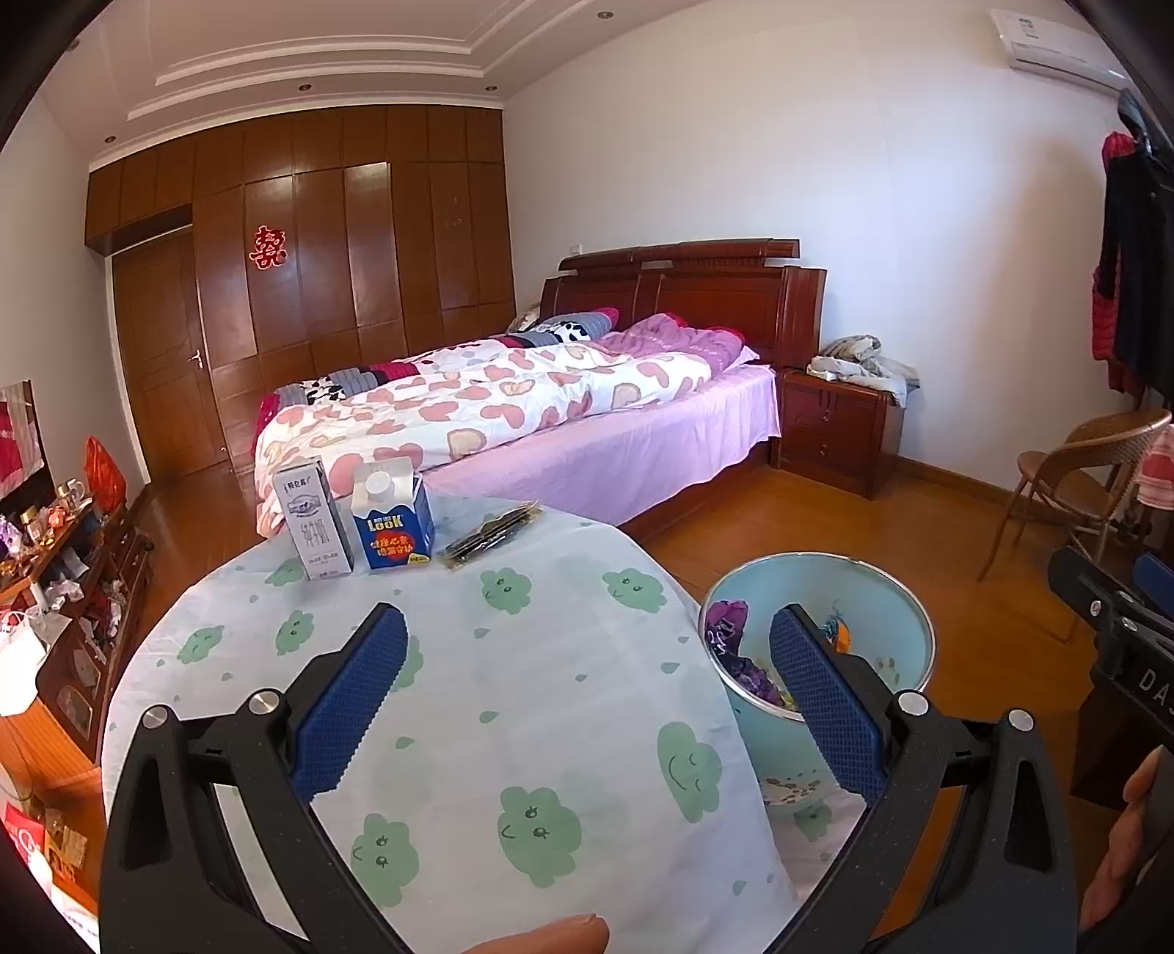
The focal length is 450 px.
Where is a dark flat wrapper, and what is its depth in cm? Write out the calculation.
Position in the image: (494, 533)
Endpoints: (445, 559), (538, 507)
Apparent size = sqrt((538 - 445)^2 + (559 - 507)^2) = 107 px
Actual size ≈ 12.0 cm
Depth = focal length * actual size / apparent size = 450 * 12.0 / 107 = 50.5 cm
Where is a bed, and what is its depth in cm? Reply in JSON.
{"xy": [529, 412], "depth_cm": 125.8}
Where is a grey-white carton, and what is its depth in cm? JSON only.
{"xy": [312, 518], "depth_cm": 41.5}
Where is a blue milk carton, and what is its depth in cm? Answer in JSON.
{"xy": [391, 522], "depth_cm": 44.4}
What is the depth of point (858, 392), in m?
1.57
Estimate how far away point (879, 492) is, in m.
1.71
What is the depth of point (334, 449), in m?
0.99
